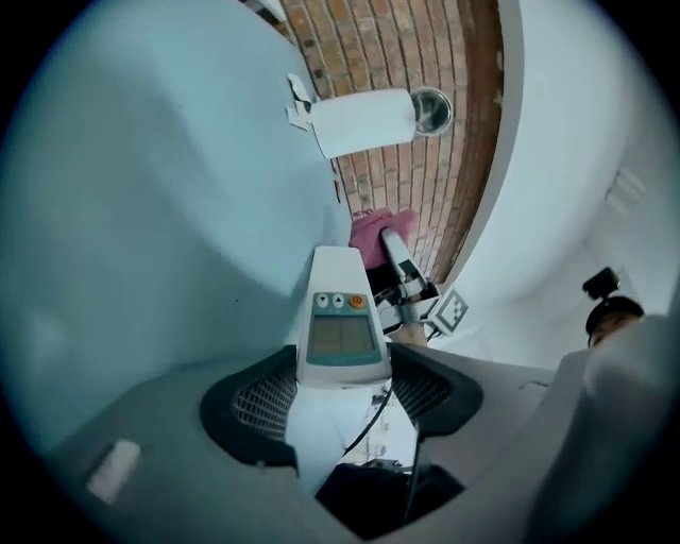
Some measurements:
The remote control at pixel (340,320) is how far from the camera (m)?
The remote control at pixel (340,320) sits about 0.101 m away.
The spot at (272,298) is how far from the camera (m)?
The spot at (272,298) sits about 0.116 m away.
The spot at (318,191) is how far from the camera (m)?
The spot at (318,191) sits about 0.265 m away.
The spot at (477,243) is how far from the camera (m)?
The spot at (477,243) sits about 0.696 m away.
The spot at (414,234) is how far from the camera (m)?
The spot at (414,234) sits about 0.849 m away.
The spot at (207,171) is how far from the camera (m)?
The spot at (207,171) sits about 0.062 m away.
